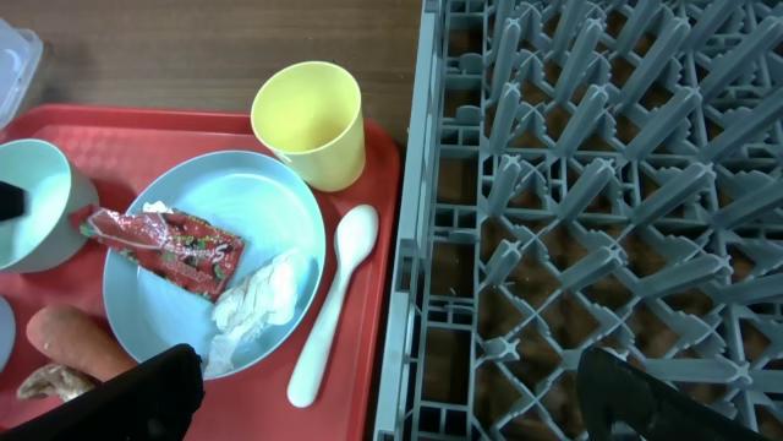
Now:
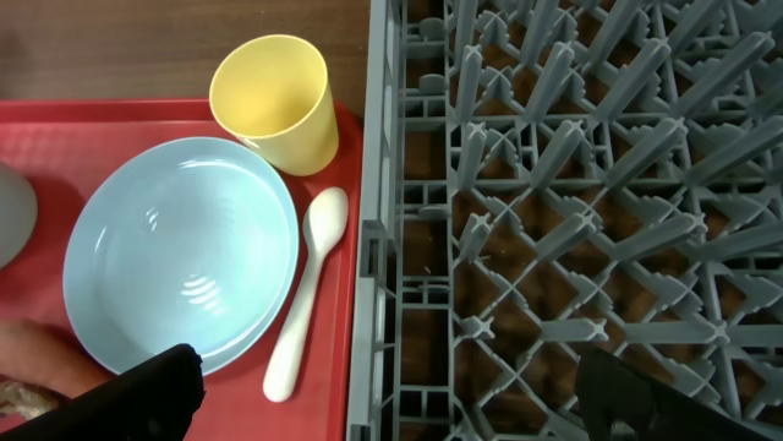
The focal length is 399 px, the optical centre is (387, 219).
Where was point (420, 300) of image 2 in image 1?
[444, 319]
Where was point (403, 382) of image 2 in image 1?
[423, 398]
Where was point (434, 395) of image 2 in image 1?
[453, 413]
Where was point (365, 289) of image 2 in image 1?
[399, 303]
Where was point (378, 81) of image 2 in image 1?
[422, 109]
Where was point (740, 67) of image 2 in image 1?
[771, 118]
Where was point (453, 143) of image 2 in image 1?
[485, 172]
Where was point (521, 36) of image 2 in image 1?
[556, 75]
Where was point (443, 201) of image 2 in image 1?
[472, 226]
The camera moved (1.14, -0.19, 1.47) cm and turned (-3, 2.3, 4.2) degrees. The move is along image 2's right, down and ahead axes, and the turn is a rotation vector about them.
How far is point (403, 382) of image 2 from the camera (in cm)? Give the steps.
In image 1: (423, 398)
Lens distortion: small
Without the rotation = (423, 398) rotated by (3, -2.3, -4.2) degrees = (418, 370)
Parallax in x = 418 − 403 = 15 px
Pixels from centre = 418 − 387 = 31 px
Depth = (focal length × move right − pixels from centre × move ahead) / parallax = (399 × 1.14 − 31 × 1.47) / 15 = (454.86 − 45.57) / 15 = 409.29 / 15 = 27.3 cm
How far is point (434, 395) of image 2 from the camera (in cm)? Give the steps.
In image 1: (453, 413)
Lens distortion: small
Without the rotation = (453, 413) rotated by (3, -2.3, -4.2) degrees = (448, 382)
Parallax in x = 448 − 434 = 14 px
Pixels from centre = 448 − 387 = 61 px
Depth = (focal length × move right − pixels from centre × move ahead) / parallax = (399 × 1.14 − 61 × 1.47) / 14 = (454.86 − 89.67) / 14 = 365.19 / 14 = 26.1 cm
